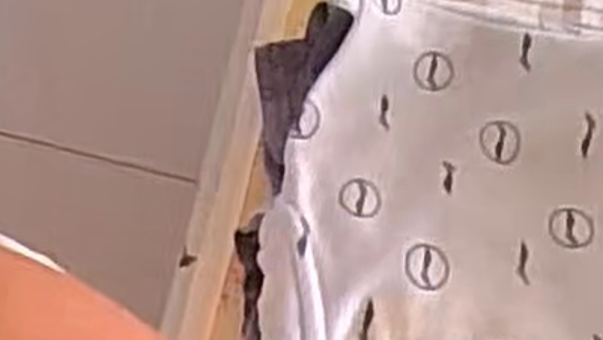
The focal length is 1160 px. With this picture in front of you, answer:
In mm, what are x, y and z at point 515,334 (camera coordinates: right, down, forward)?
(80, 62, 449)

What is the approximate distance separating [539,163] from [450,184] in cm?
4.1

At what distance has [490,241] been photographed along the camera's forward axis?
47.0 cm

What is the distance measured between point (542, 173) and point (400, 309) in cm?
9.3

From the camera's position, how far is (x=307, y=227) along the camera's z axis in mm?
458

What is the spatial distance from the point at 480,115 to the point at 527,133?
2.1 cm

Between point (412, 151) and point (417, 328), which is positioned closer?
point (417, 328)

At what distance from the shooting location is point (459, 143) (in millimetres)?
493

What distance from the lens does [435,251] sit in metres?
0.460

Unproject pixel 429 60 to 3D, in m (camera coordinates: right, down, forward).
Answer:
(0.056, -0.048, 0.516)

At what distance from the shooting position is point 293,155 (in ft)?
1.591

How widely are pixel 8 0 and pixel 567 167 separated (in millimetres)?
1253

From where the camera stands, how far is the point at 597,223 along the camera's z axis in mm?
483

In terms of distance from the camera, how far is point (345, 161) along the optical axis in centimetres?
48.5

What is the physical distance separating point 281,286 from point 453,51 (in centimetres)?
13.7

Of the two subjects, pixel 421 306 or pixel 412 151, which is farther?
pixel 412 151

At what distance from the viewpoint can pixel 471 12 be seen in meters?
0.528

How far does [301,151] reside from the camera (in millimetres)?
483

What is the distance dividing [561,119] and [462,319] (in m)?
0.106

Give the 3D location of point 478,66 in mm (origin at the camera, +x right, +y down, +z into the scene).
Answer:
(77, -45, 514)
